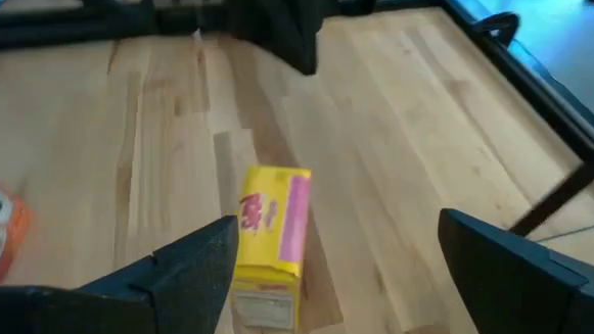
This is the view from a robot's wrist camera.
**Question:** What's the z-distance of the spot at pixel (501, 1) from the camera (centimetres)?
**Answer:** ~238.1 cm

**Question:** Quick one: depth of the spot at pixel (152, 37) (centimetres)?
**Answer:** ~50.8 cm

**Question:** How far off is the spot at pixel (74, 265) from whoever took this picture (centimetres)?
**Answer:** ~29.9 cm

**Question:** Which of the spot at pixel (393, 113) and the spot at pixel (233, 229) is the camera farther from?
**Answer:** The spot at pixel (393, 113)

**Question:** The spot at pixel (347, 321) — depth (centimetres)?
**Answer:** ~27.1 cm

**Question:** What's the camera's distance to the spot at pixel (320, 70) (centimetres)?
**Answer:** ~46.3 cm

